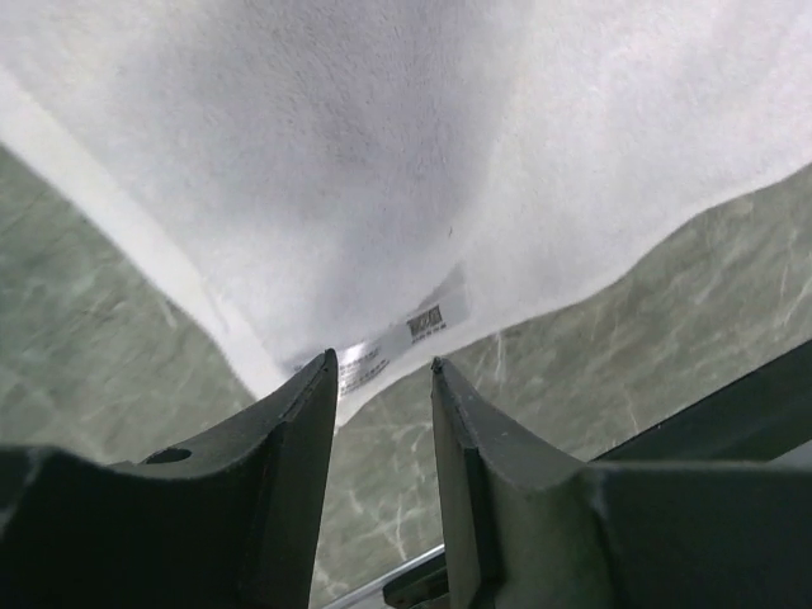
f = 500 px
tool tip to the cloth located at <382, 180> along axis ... 3 in
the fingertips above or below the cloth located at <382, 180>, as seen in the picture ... below
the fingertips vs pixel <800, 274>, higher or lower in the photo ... lower
